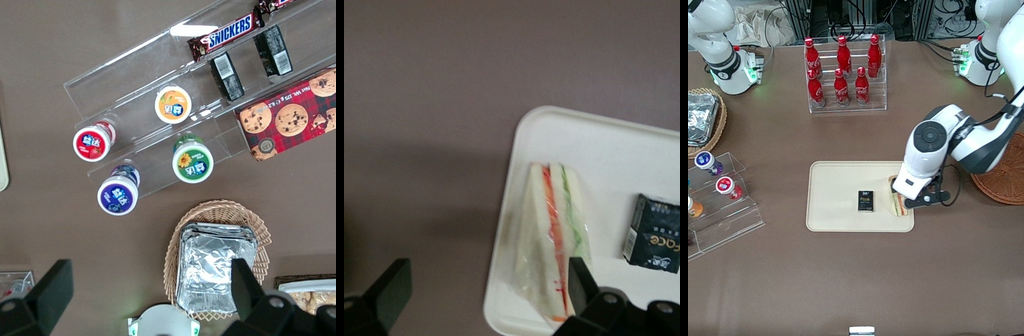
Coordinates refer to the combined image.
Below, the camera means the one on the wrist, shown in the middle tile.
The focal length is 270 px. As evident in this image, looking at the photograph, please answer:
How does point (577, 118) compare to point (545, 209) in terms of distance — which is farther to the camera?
point (577, 118)

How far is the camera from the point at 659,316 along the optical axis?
0.09 m

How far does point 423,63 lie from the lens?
292 mm

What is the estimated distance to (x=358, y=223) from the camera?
322 mm

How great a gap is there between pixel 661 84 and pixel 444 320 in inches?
14.39

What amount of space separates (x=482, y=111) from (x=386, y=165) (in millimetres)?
125

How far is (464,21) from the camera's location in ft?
0.93

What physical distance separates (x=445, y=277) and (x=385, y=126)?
0.611 ft

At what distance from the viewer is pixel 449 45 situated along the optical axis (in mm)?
288

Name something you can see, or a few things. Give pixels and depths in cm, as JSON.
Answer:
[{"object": "sandwich", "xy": [550, 241], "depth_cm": 23.4}, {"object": "tray", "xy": [663, 167], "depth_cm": 28.4}, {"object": "brown table", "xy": [405, 104], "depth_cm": 29.9}]

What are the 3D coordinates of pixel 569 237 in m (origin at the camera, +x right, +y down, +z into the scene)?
(0.051, 0.061, 0.237)

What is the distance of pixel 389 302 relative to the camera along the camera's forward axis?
0.394ft

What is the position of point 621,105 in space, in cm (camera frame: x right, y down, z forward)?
(11.6, -6.6, 28.1)

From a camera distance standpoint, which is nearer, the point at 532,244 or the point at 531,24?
the point at 532,244

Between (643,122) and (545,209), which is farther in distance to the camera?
(643,122)

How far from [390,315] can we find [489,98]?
0.729 ft

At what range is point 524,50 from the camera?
11.11 inches

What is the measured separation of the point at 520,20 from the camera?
0.28 metres
